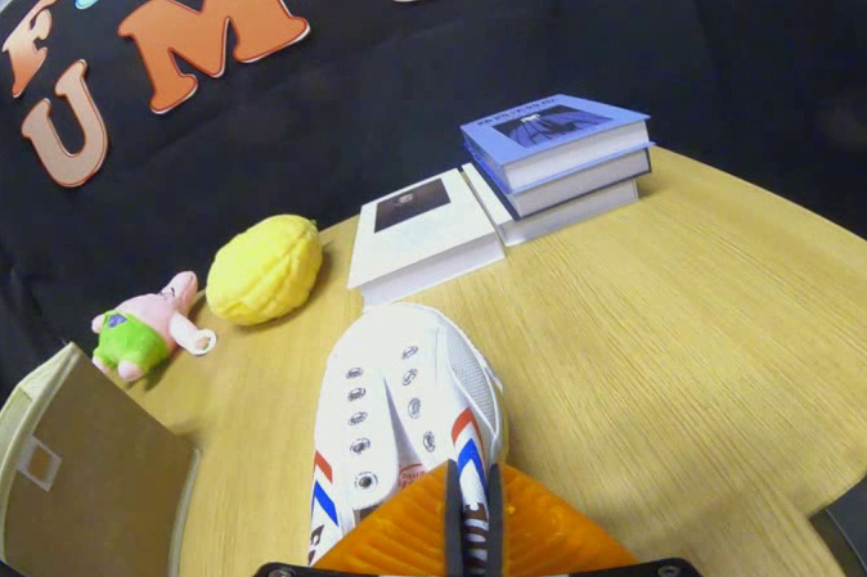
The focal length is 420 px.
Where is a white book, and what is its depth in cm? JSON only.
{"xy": [427, 238], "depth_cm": 44.1}
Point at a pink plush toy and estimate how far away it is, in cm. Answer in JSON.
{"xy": [147, 324], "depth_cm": 46.9}
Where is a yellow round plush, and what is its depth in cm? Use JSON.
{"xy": [266, 264], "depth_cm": 44.2}
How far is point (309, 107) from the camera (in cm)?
65.7
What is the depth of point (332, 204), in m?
0.77
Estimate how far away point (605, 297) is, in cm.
32.1
